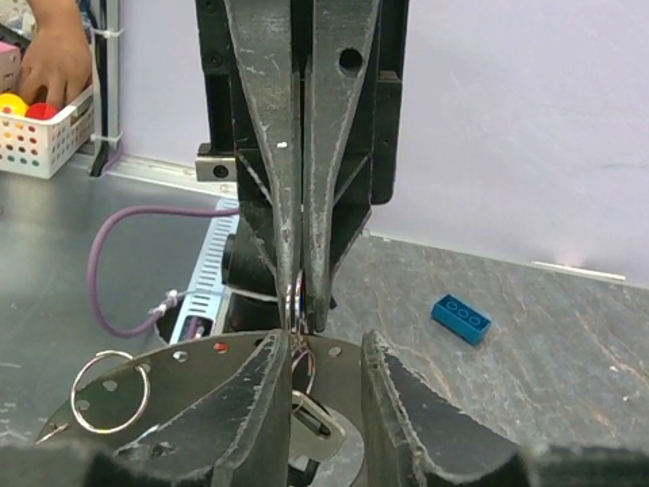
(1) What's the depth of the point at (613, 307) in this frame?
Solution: Looks like 79.5 cm.
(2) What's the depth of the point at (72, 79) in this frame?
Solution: Looks like 74.9 cm.
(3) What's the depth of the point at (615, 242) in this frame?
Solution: Looks like 90.2 cm.
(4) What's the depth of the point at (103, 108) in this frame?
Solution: Looks like 78.5 cm.
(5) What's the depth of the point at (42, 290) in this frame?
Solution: Looks like 59.7 cm.
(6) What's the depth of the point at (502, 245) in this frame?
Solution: Looks like 91.4 cm.
